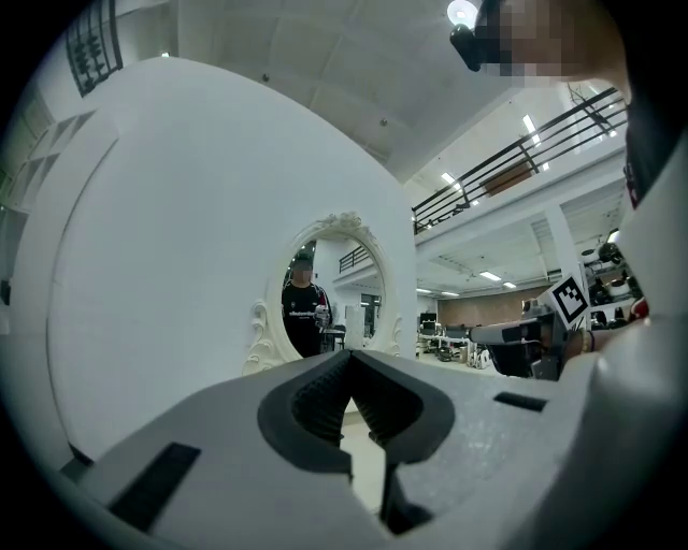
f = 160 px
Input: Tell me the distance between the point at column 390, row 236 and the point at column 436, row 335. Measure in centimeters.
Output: They're about 591.8 cm apart.
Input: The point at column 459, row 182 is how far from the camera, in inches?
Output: It's about 100.4 in away.
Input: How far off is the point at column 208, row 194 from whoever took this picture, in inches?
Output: Around 18.8 in.
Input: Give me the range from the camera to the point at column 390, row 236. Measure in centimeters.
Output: Around 85.0 cm.
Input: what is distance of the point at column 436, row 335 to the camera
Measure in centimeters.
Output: Approximately 525.8 cm.
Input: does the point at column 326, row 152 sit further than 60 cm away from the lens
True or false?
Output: true
